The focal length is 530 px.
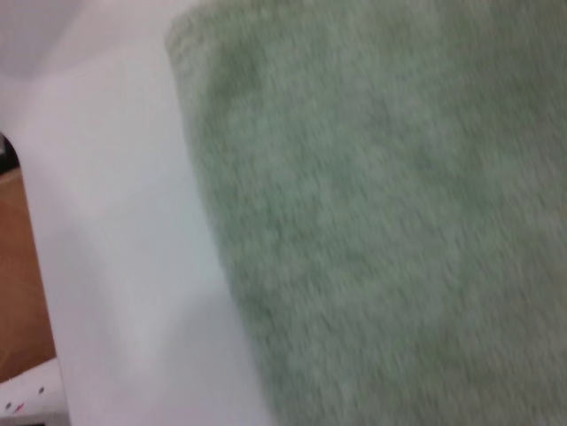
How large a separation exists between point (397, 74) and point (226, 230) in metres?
0.102

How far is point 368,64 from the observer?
24.3 cm

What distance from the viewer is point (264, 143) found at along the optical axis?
9.43 inches

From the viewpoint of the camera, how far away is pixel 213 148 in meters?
0.245

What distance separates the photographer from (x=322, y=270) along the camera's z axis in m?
0.219

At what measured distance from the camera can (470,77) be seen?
0.231 meters

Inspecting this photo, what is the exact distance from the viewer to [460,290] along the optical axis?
0.207 metres

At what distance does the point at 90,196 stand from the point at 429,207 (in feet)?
0.522

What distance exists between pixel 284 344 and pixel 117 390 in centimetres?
7.8

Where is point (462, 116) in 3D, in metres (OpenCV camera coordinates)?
(0.072, -0.041, 0.227)

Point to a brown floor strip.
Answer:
(17,284)

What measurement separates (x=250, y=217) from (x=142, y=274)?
0.057 m

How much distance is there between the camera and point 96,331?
0.793ft

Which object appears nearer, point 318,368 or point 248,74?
point 318,368

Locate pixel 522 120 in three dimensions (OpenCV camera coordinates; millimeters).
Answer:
(95, -38, 221)

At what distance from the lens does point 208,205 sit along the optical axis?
240 millimetres

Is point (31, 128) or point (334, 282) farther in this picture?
point (31, 128)
